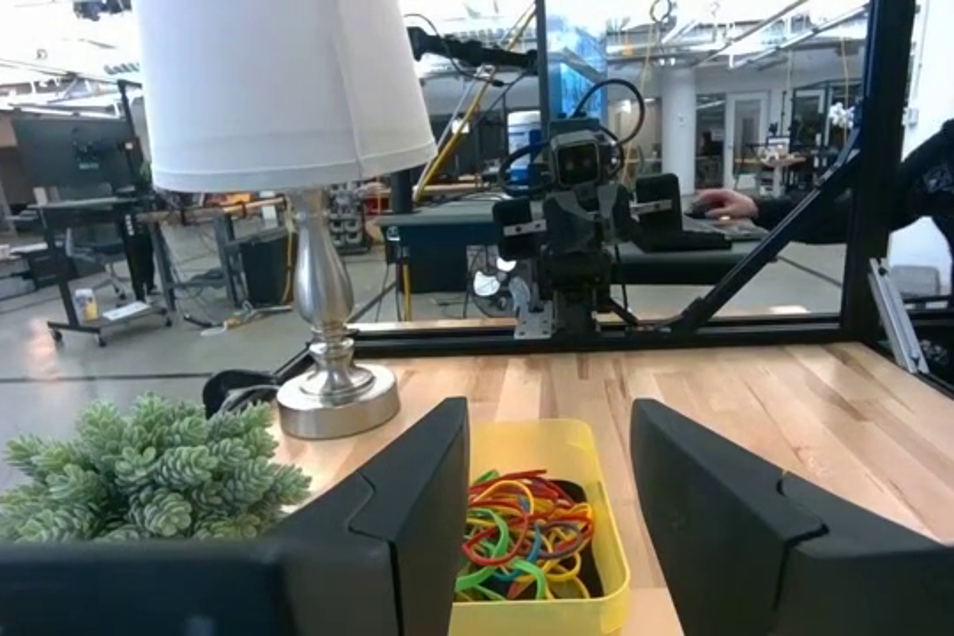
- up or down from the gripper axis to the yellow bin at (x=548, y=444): down
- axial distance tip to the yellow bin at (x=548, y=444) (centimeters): 25.1
